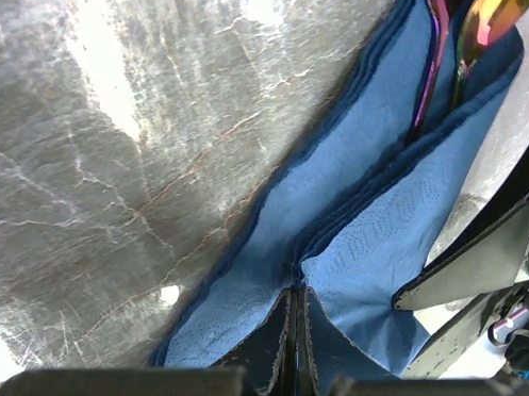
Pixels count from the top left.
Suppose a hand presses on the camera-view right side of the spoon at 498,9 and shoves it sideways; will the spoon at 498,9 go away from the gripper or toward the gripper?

toward the gripper

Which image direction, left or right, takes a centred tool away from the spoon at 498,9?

left

